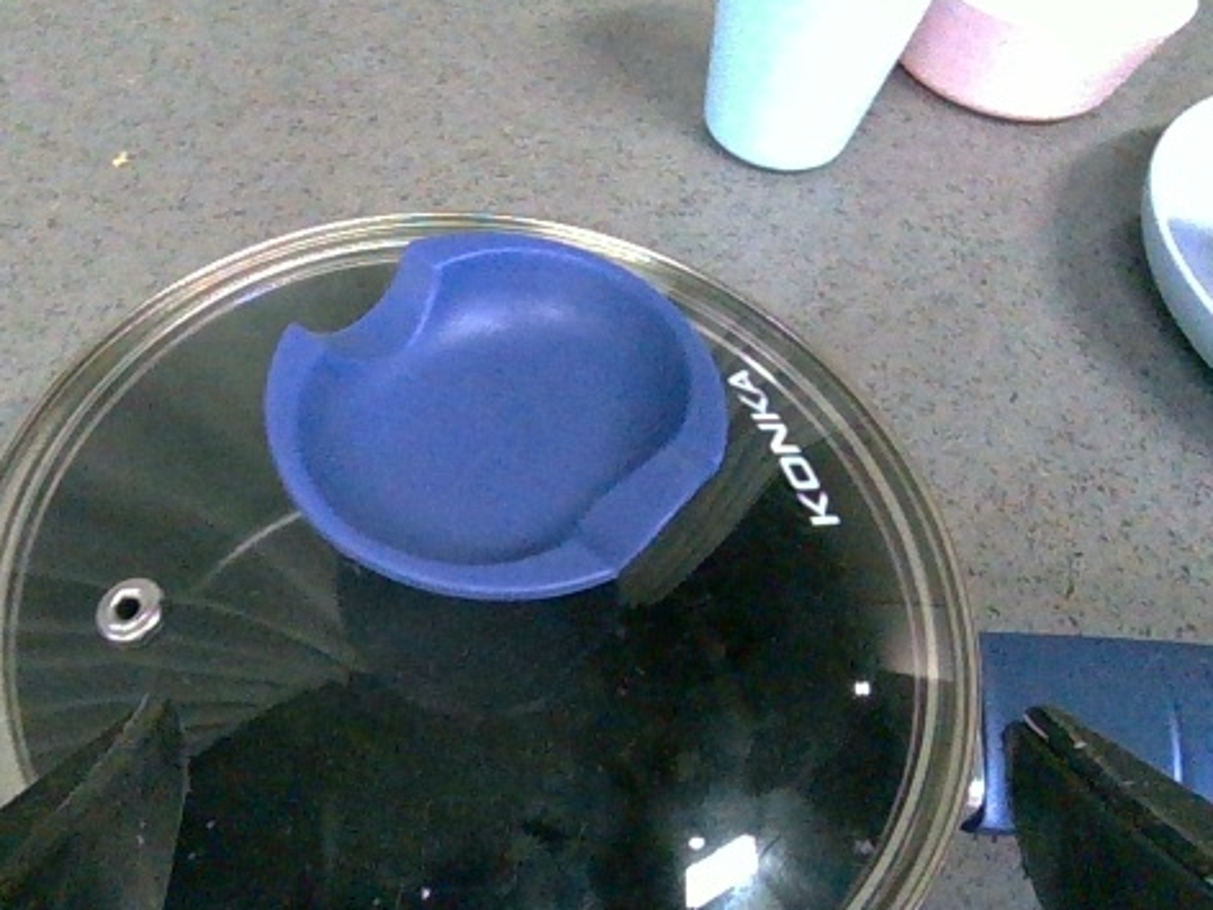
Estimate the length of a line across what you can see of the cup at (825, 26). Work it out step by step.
Actual span ≈ 6.4 cm
Opposite edges: (718, 12), (907, 38)
Span in pixels = √((907 - 718)² + (38 - 12)²) = 191 px
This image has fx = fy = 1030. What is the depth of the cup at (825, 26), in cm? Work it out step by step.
Depth = focal length · actual span / span in pixels = 1030 · 6.4 / 191 = 34.5 cm
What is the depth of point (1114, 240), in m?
0.380
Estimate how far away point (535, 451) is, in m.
0.145
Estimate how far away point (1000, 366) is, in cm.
33.5
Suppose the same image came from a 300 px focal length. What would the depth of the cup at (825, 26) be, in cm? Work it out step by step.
Depth = focal length · actual span / span in pixels = 300 · 6.4 / 191 = 10.1 cm
